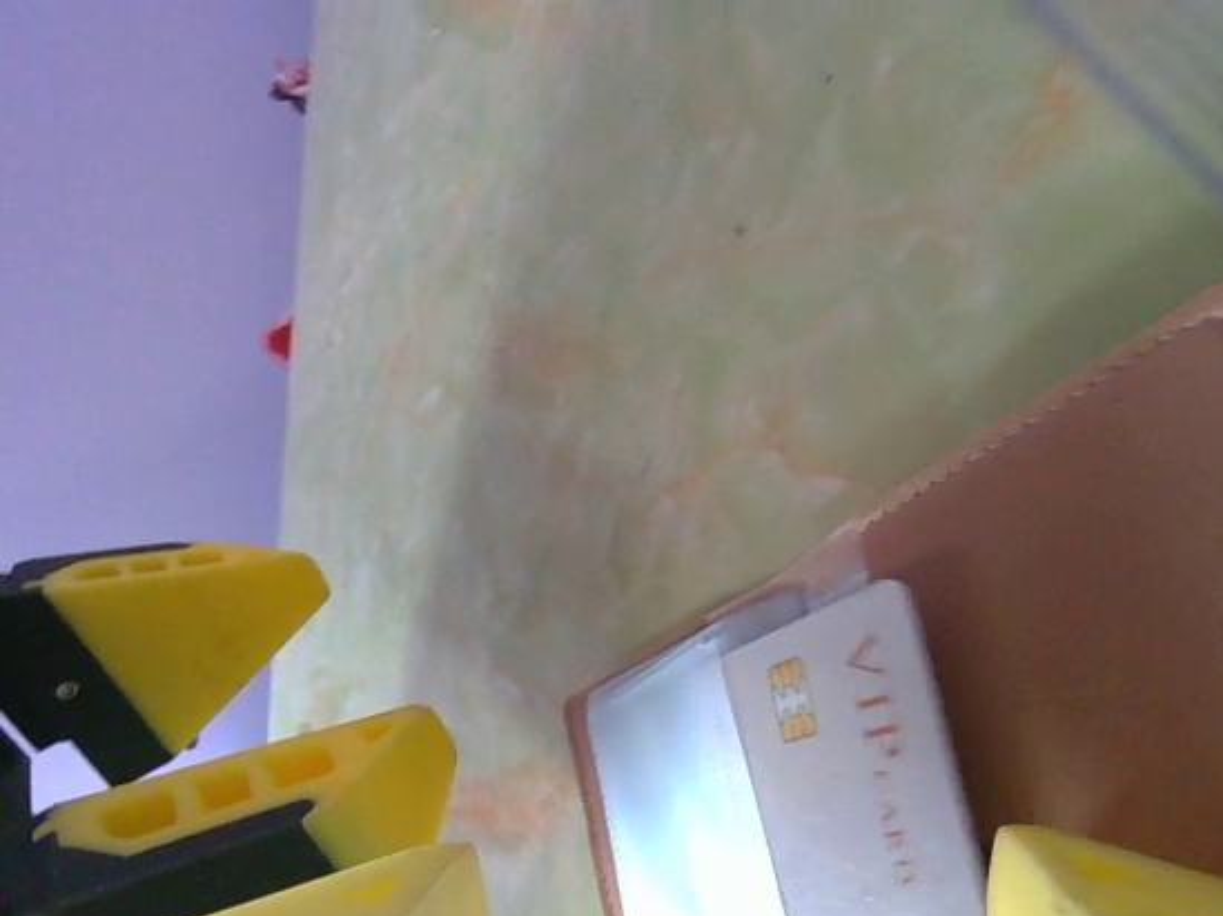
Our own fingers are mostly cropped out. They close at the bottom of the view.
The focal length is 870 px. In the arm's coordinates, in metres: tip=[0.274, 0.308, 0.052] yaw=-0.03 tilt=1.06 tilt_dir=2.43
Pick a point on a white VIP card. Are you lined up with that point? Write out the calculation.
White VIP card: at (878, 868)
Spot straight below the gripper: (922, 839)
Gap right in the picture ≈ -0.008 m
Gap up in the picture ≈ -0.005 m
Picture right, in the arm's axes = (cos(yaw), sin(yaw)) = (cos(-0.03), sin(-0.03)) = (1.000, -0.030)
Picture up, in the arm's axes = (-sin(yaw), cos(yaw)) = (0.030, 1.000)
Move = gap right × picture right + gap up × picture up = -0.008 × (1.000, -0.030) + (-0.005) × (0.030, 1.000) = (-0.008, -0.005) m
Goal = tip + move = (0.274, 0.308) + (-0.008, -0.005) = (0.266, 0.303) m
Length of the move = √((-0.008)² + (-0.005)²) = 0.009 m
Lined up (within 0.02 m)? 0.009 < 0.02, so yes
